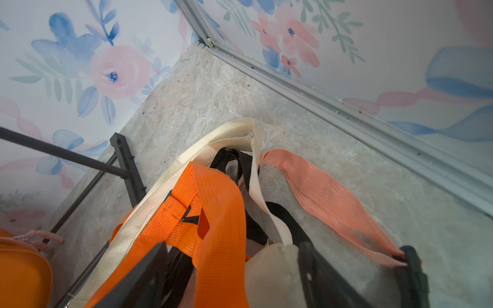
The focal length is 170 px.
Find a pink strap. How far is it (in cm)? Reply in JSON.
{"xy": [326, 199], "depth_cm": 20.4}
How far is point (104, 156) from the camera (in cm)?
52.0
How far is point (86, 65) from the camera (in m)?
0.414
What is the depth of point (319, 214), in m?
0.206
